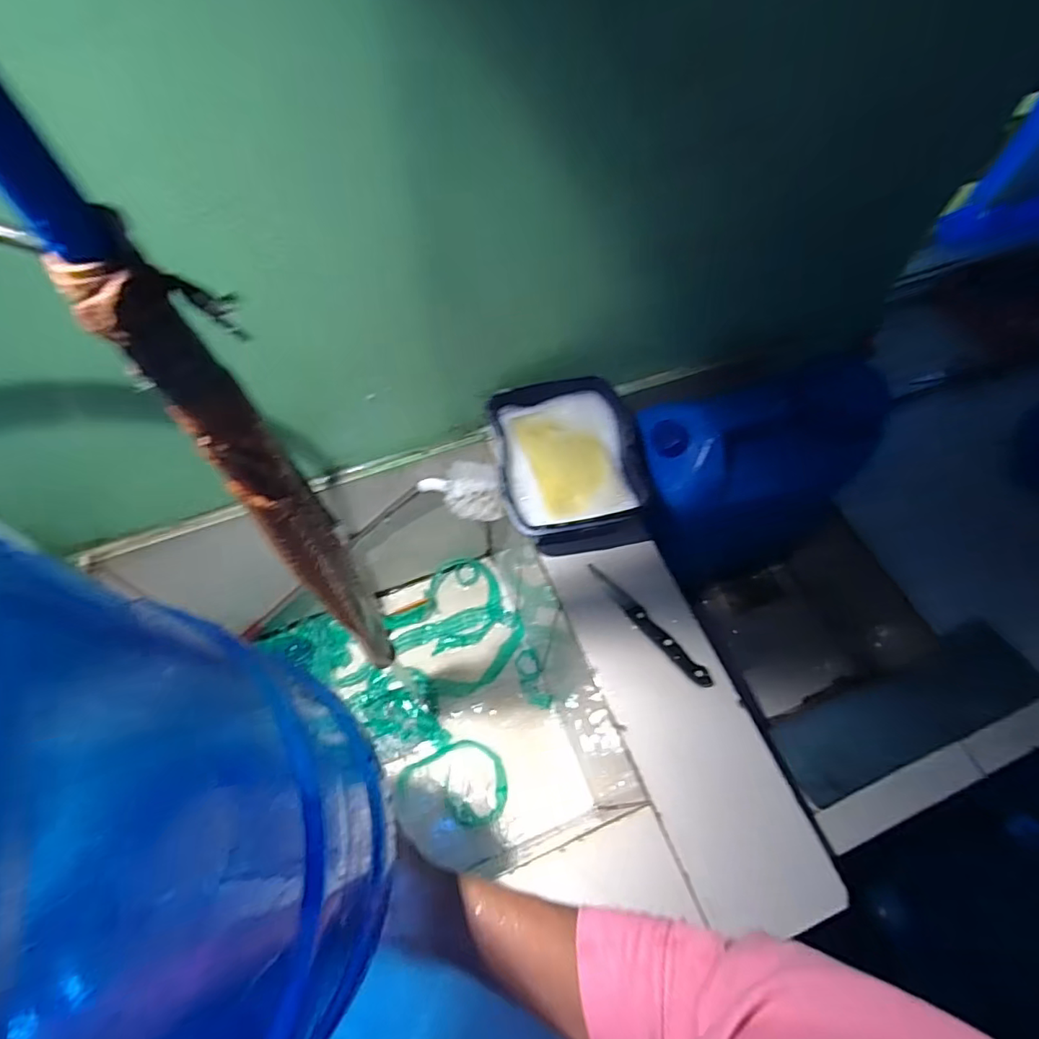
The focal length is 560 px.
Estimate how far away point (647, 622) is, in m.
0.61
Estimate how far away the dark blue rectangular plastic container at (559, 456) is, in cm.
66.9
